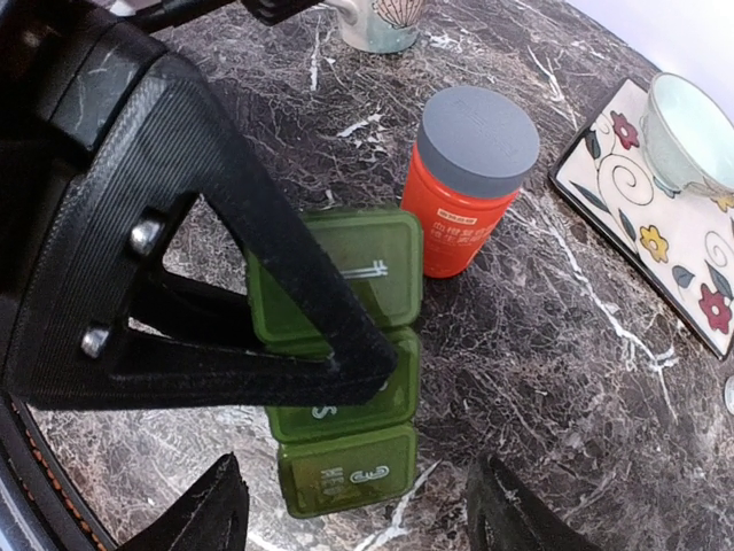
Does a push to the left in the image carry the orange bottle at pixel (477, 146) toward or away from the flowered tile at pixel (677, 235)?
a) away from
b) toward
a)
Would a person facing the camera see the orange bottle at pixel (477, 146) to the right of the flowered tile at pixel (677, 235)?
a) yes
b) no
a)
Which is nearer to bumping into the top border of the picture: the flowered tile at pixel (677, 235) or the orange bottle at pixel (477, 146)?
a) the flowered tile
b) the orange bottle
b)
With image rows numbered from the top starting at zero, is the row number of the flowered tile at pixel (677, 235) smaller than that of the orange bottle at pixel (477, 146)?
a) yes
b) no
b)
